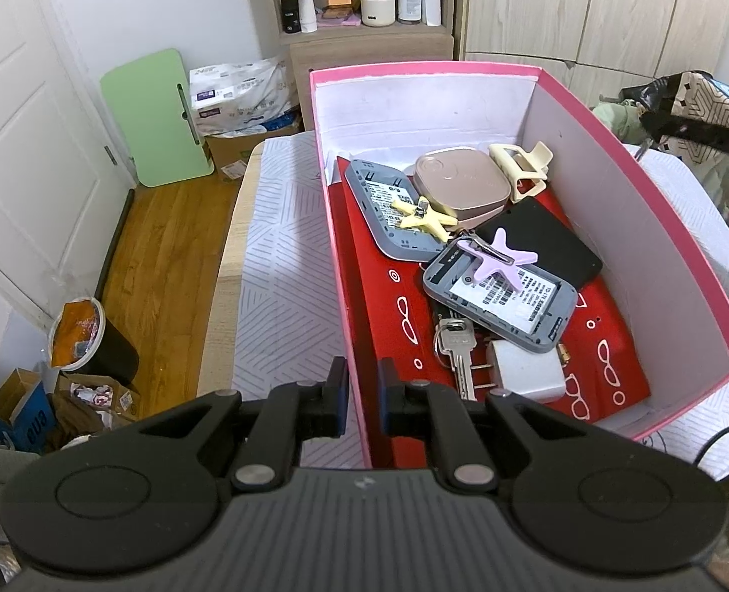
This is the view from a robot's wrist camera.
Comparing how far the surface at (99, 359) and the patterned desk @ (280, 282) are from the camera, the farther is the surface at (99, 359).
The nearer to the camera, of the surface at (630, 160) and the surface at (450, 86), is the surface at (630, 160).
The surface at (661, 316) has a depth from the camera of 20 cm.
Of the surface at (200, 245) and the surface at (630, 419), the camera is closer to the surface at (630, 419).
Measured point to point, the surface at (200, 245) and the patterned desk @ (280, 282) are 116 cm apart.
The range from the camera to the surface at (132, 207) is 145 cm.
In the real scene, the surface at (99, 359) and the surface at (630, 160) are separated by 118 cm, point to point.
